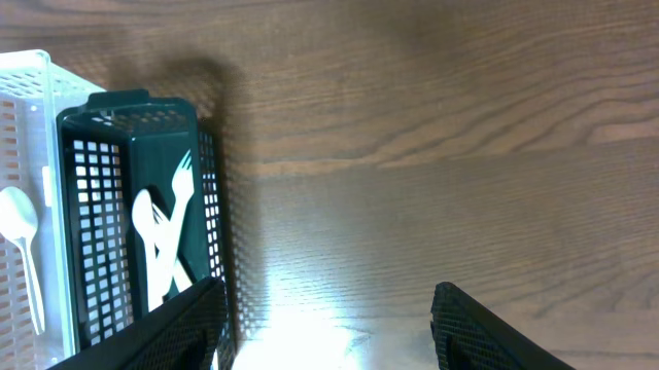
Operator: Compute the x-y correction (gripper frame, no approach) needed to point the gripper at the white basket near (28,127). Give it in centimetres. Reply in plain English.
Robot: The alignment correction needed for the white basket near (28,127) in the gripper's own frame is 33.6 cm to the left and 2.6 cm down.
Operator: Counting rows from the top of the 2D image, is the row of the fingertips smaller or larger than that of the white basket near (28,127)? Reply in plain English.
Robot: The row number is larger for the fingertips.
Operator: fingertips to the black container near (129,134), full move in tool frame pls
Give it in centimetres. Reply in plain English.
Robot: It's 21.4 cm to the left, 2.9 cm down and 27.4 cm forward.
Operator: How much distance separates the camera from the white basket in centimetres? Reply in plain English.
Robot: It's roughly 37.0 cm from the lens.
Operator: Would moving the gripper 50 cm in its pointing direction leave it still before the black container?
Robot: No
